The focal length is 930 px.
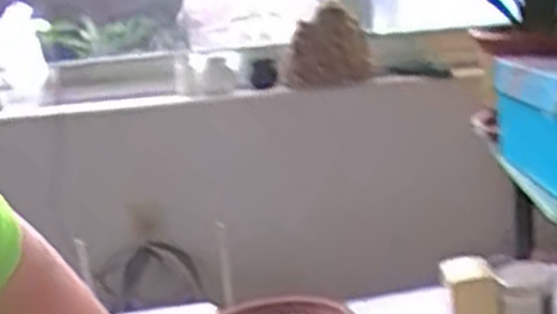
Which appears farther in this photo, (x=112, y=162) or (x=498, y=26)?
(x=112, y=162)

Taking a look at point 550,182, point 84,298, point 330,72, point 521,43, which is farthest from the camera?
point 330,72

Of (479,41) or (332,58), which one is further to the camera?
(332,58)

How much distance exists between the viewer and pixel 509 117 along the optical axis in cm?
127.0

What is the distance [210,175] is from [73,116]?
0.313m

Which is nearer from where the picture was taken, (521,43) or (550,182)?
(550,182)

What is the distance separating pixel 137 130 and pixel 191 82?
136mm

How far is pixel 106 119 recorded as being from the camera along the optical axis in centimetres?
174.4

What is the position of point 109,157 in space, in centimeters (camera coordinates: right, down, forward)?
(-31.4, 0.0, 176.5)

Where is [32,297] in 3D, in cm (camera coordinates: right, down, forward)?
(-10.3, 5.9, 40.1)

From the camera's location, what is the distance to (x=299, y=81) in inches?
67.22

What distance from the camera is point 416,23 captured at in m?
1.708

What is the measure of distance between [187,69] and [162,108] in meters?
0.087

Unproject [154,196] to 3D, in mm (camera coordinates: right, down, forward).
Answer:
(-227, 72, 1730)

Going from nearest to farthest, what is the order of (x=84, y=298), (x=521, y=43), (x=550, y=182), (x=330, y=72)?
(x=84, y=298), (x=550, y=182), (x=521, y=43), (x=330, y=72)

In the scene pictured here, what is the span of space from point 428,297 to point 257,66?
0.594 meters

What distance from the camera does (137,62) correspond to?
1.781 m

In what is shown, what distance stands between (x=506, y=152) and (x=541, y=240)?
0.283m

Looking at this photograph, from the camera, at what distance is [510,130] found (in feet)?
4.162

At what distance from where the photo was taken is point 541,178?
45.08 inches

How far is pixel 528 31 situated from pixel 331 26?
0.438m

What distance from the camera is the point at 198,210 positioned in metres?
1.686

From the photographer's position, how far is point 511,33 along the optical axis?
1.376 meters
